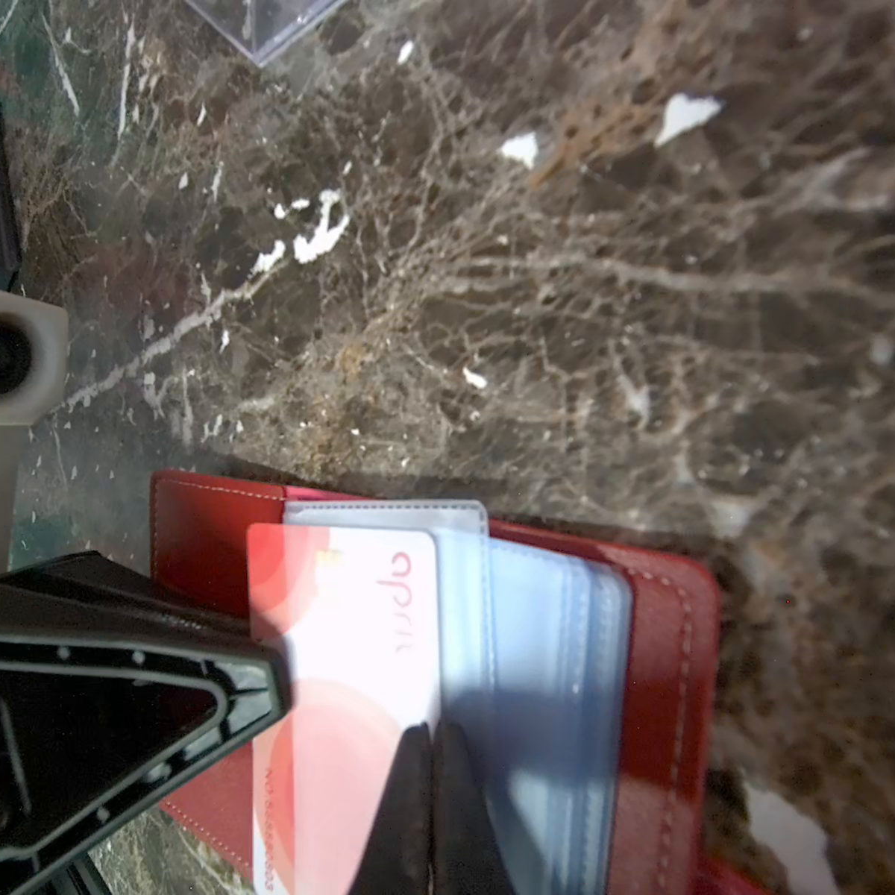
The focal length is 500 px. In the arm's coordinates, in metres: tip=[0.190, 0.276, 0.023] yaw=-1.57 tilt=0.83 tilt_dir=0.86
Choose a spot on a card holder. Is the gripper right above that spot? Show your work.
Card holder: at (670, 658)
Where the gripper would land: (458, 727)
Gap right in the picture ≈ 0.042 m
Gap up in the picture ≈ 0.023 m
Picture right, in the arm's axes = (cos(yaw), sin(yaw)) = (cos(-1.57), sin(-1.57)) = (0.001, -1.000)
Picture up, in the arm's axes = (-sin(yaw), cos(yaw)) = (1.000, 0.001)
Move = gap right · picture right + gap up · picture up = 0.042 · (0.001, -1.000) + 0.023 · (1.000, 0.001) = (0.023, -0.042) m
New position = tip + move = (0.190, 0.276) + (0.023, -0.042) = (0.213, 0.234) m
Distance to move = √(0.023² + (-0.042)²) = 0.048 m
Lined up (within 0.02 m)? 0.048 ≥ 0.02, so no
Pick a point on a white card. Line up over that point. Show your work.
White card: at (352, 620)
Where the gripper would land: (458, 727)
Gap right in the picture ≈ -0.020 m
Gap up in the picture ≈ 0.020 m
Picture right, in the arm's axes = (cos(yaw), sin(yaw)) = (cos(-1.57), sin(-1.57)) = (0.001, -1.000)
Picture up, in the arm's axes = (-sin(yaw), cos(yaw)) = (1.000, 0.001)
Move = gap right · picture right + gap up · picture up = -0.020 · (0.001, -1.000) + 0.020 · (1.000, 0.001) = (0.020, 0.020) m
New position = tip + move = (0.190, 0.276) + (0.020, 0.020) = (0.210, 0.296) m
Distance to move = √(0.020² + 0.020²) = 0.028 m
Lined up before moving (within 0.02 m)? 0.028 ≥ 0.02, so no
